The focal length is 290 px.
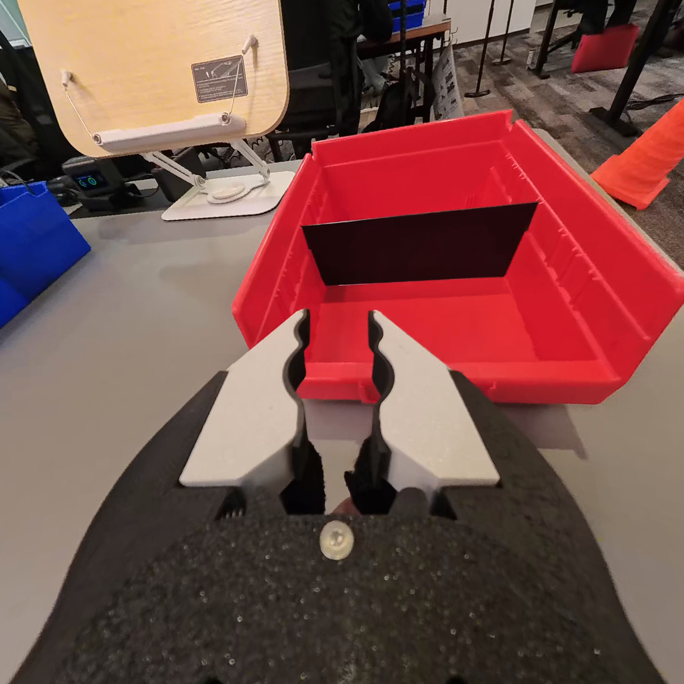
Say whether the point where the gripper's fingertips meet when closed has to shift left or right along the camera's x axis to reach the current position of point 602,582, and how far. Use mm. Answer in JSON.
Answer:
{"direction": "right", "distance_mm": 44}

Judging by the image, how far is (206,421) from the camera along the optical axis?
0.250 feet

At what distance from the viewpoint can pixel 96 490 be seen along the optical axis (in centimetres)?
21.2

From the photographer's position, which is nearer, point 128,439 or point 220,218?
point 128,439

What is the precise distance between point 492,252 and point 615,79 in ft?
13.26

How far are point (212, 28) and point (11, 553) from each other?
542mm

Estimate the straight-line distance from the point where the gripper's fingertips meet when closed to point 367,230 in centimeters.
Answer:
13.6

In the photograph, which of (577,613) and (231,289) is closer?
(577,613)

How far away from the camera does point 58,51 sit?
37.8cm

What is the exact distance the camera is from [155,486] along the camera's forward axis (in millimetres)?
62

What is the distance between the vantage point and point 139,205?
1.921 feet

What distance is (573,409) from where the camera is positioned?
0.20m

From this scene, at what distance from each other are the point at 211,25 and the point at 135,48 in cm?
10.8

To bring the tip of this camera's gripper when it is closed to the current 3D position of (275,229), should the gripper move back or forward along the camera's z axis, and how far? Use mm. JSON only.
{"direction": "forward", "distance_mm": 63}

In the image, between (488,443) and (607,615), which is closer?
(607,615)

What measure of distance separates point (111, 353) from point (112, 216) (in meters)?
0.43

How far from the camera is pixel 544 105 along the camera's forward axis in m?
2.47

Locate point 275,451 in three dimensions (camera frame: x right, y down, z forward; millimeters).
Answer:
(-16, 26, 68)

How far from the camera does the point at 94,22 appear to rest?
0.36 metres

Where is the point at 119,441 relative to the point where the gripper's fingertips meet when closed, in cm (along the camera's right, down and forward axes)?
(-18.2, 9.8, 8.4)

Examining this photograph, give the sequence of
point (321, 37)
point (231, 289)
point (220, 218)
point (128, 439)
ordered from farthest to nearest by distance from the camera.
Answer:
point (321, 37) > point (220, 218) > point (231, 289) > point (128, 439)

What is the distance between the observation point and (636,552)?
146 mm

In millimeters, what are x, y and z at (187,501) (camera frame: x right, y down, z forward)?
(-32, 33, 59)

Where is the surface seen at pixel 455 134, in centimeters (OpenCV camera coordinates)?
(12.2, -22.4, 31.0)

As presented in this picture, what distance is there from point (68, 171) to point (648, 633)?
35.31 inches

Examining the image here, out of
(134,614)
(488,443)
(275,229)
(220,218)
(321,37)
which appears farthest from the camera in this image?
(321,37)

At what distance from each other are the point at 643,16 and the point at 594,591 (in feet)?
18.64
